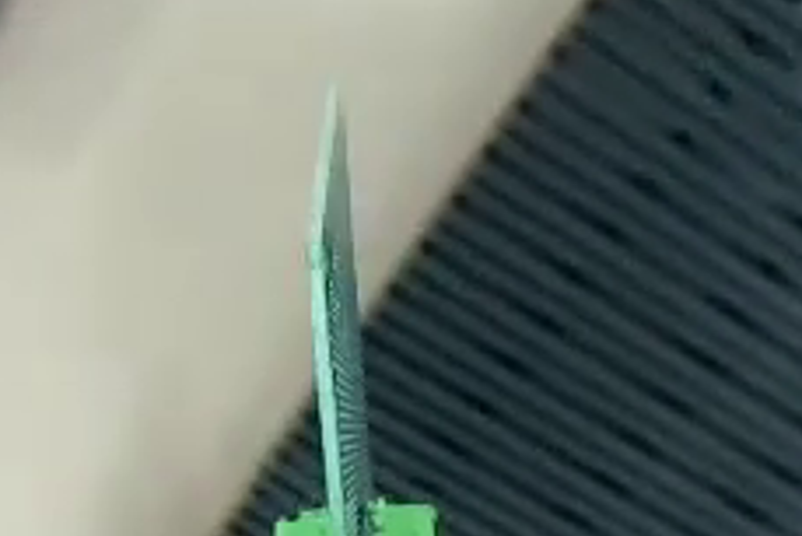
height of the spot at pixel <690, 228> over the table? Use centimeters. 2.1
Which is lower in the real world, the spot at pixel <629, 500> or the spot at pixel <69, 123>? spot at pixel <69, 123>
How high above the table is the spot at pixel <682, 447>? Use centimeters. 2.3
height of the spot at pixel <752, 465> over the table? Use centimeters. 2.1
